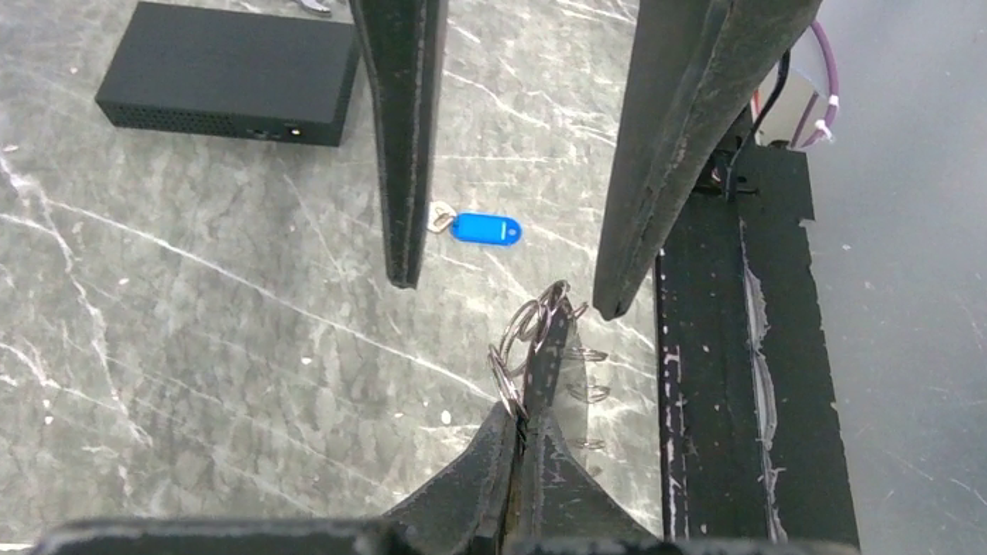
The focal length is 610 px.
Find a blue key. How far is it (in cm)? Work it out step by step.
Position in the image: (486, 229)
Edge pixels: (451, 226), (521, 232)
Apparent span = √((521 - 451)² + (232 - 226)²) = 70 px
Actual span ≈ 4.9 cm
Distance from the camera = focal length · actual span / apparent span = 610 · 4.9 / 70 = 42.7 cm
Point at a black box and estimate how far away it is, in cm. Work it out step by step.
Position in the image: (223, 74)
Edge pixels: (112, 62), (350, 86)
Apparent span = √((350 - 112)² + (86 - 62)²) = 239 px
Actual span ≈ 16.3 cm
Distance from the camera = focal length · actual span / apparent span = 610 · 16.3 / 239 = 41.6 cm
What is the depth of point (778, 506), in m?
0.371
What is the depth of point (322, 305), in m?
0.394
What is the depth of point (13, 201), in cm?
40.0
